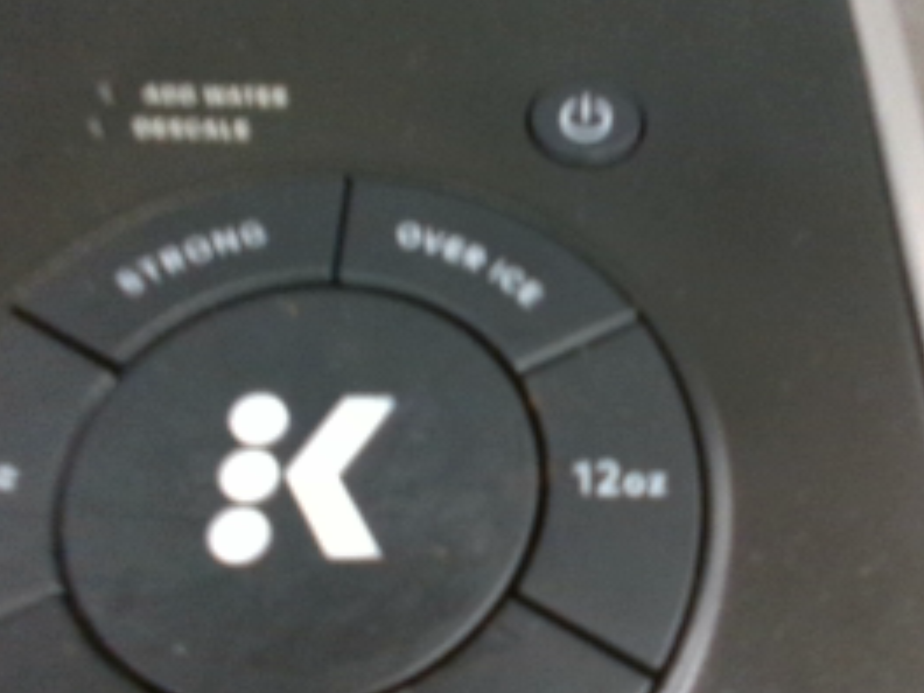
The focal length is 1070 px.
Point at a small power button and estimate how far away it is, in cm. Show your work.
Pixel: (582, 124)
Edge pixels: (533, 126), (642, 126)
Size in the image = 642 - 533 = 109 px
Actual size ≈ 1.1 cm
Distance from the camera = focal length * actual size / size in the image = 1070 * 1.1 / 109 = 10.8 cm
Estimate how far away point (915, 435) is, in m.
0.09
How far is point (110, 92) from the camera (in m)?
0.11
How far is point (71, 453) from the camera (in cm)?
8.9
